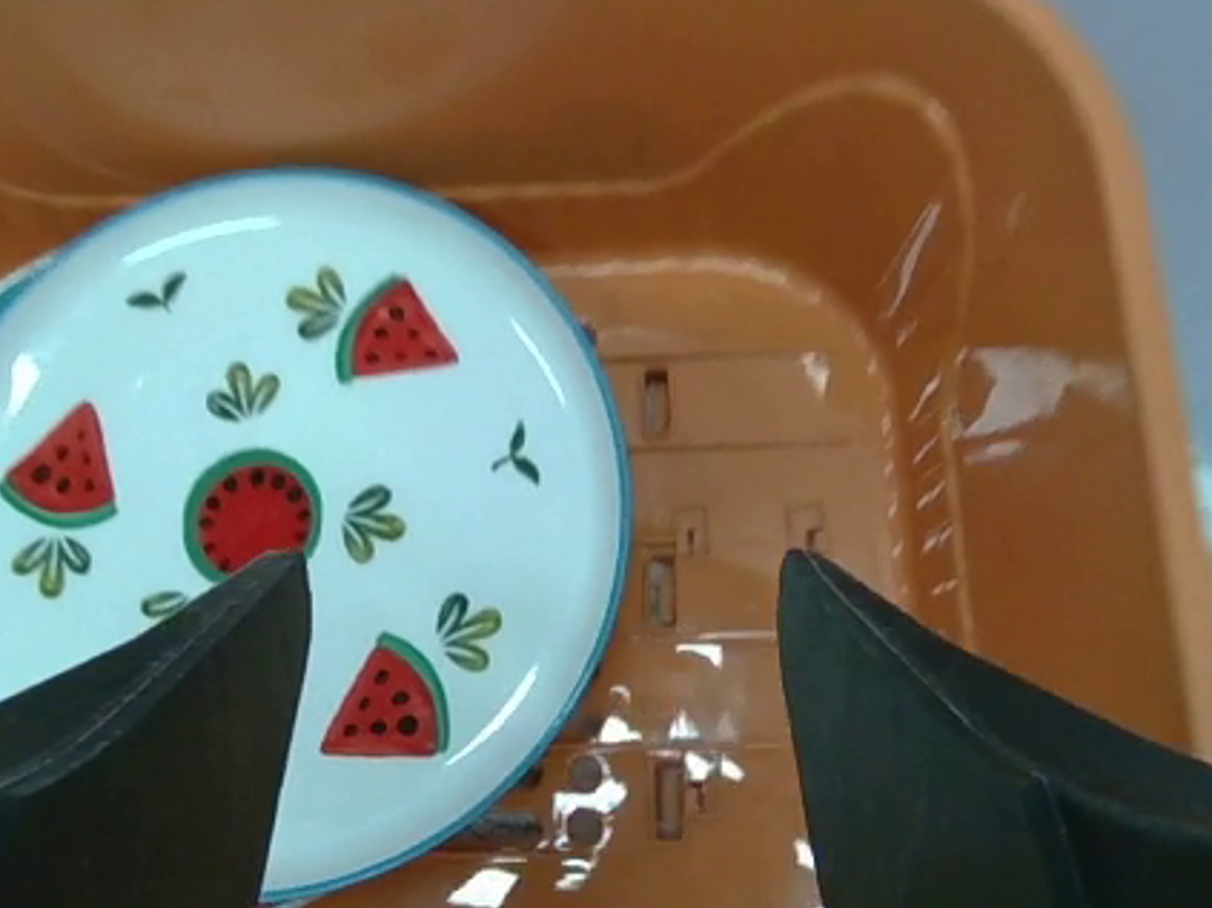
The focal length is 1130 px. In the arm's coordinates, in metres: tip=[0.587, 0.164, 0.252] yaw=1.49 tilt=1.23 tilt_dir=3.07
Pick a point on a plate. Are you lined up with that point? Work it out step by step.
Plate: at (273, 362)
Going straight down, the gripper lands at: (569, 711)
Error right in the picture ≈ -0.088 m
Error up in the picture ≈ 0.103 m
Picture right, in the arm's axes = (cos(yaw), sin(yaw)) = (cos(1.49), sin(1.49)) = (0.081, 0.997)
Picture up, in the arm's axes = (-sin(yaw), cos(yaw)) = (-0.997, 0.081)
Move = error right * picture right + error up * picture up = -0.088 * (0.081, 0.997) + 0.103 * (-0.997, 0.081) = (-0.110, -0.079) m
Goal = tip + move = (0.587, 0.164) + (-0.110, -0.079) = (0.477, 0.085) m
Distance to move = sqrt((-0.110)^2 + (-0.079)^2) = 0.135 m
Lined up (within 0.02 m)? 0.135 >= 0.02, so no
